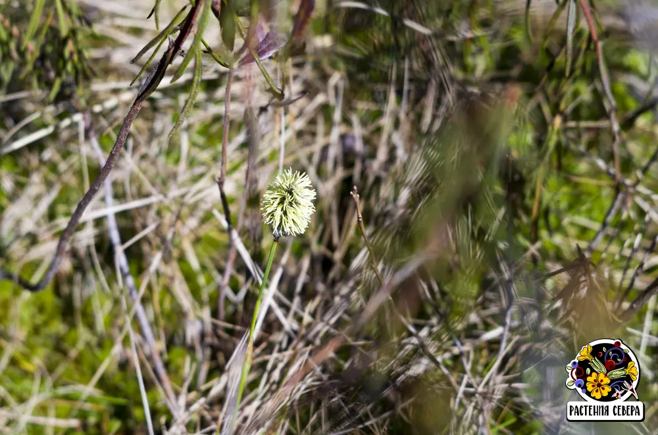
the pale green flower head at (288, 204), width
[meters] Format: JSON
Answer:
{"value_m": 0.014}
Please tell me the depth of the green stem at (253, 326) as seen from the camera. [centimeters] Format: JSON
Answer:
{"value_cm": 14.7}
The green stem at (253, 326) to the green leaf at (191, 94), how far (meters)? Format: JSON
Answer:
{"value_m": 0.062}
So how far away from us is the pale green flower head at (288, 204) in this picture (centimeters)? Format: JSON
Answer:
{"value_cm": 14.0}
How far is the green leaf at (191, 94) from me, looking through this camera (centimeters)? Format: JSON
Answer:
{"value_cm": 13.0}
